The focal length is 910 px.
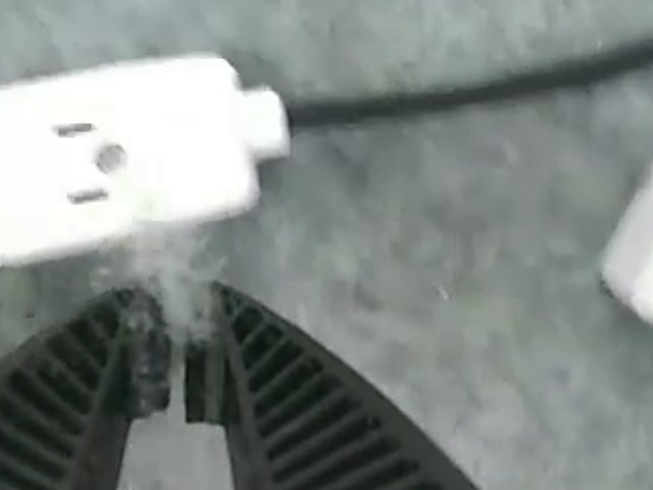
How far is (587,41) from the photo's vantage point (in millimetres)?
176

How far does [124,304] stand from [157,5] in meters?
0.068

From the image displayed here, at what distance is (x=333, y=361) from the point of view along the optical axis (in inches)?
4.60

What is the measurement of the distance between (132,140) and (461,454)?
0.094 metres

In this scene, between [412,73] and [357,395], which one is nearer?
[357,395]

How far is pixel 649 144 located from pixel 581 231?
0.021 meters

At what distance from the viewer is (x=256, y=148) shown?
165mm

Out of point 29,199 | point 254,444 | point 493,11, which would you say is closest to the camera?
point 254,444

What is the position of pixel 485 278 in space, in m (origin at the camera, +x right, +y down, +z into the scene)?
(0.031, 0.006, 0.186)

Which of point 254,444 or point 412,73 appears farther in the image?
point 412,73

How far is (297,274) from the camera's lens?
0.183m

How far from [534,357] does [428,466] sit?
0.099 metres

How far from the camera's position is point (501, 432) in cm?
19.5

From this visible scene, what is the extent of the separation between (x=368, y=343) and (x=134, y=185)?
0.197ft

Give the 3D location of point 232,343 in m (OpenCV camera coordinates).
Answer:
(-0.013, 0.013, 0.122)

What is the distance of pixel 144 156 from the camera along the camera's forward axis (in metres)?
0.156

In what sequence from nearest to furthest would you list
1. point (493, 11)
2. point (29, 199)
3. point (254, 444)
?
point (254, 444) → point (29, 199) → point (493, 11)

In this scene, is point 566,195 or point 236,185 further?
point 566,195

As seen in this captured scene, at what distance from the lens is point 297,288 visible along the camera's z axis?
184mm

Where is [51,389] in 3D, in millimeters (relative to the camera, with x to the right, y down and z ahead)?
(-32, 17, 106)

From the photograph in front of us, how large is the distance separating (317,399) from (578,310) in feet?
0.302

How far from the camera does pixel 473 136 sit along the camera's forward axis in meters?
0.179

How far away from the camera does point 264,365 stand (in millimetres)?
118
